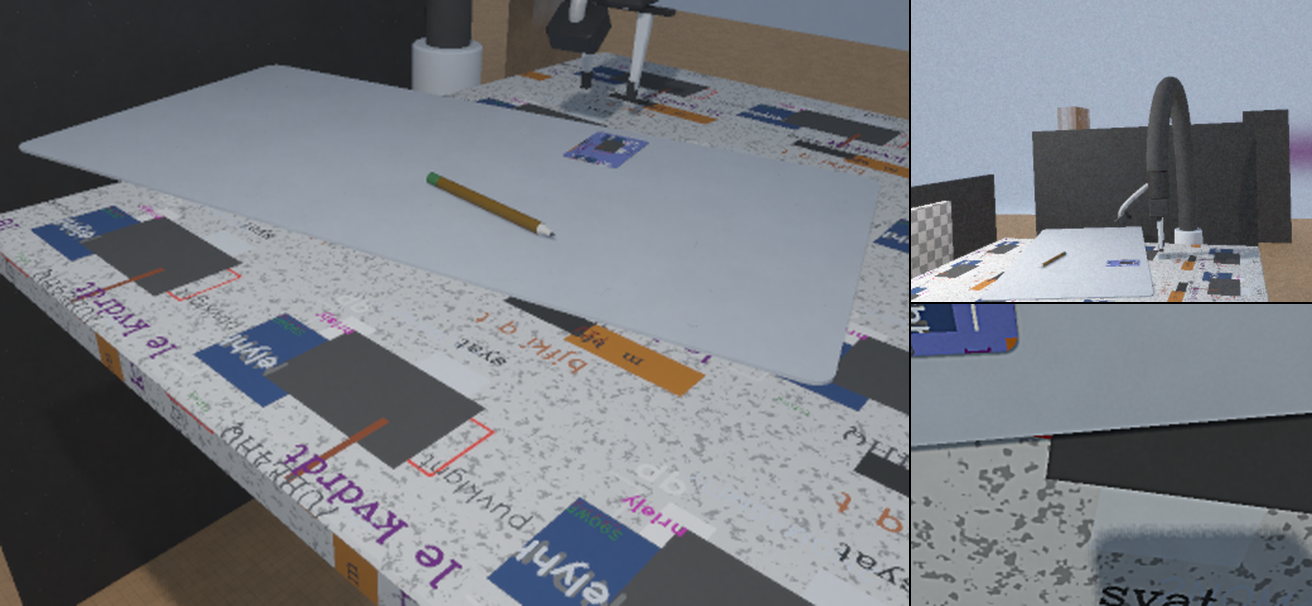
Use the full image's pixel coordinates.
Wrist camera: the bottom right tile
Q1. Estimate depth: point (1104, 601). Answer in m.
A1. 0.140 m.

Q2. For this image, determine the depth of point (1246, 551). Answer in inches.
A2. 5.2 in.

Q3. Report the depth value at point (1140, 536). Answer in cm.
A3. 12.7 cm.

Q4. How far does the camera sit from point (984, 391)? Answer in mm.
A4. 102 mm.

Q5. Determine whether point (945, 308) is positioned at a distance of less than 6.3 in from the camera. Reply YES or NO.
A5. YES.

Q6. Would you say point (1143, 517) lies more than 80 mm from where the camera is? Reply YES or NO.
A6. YES.

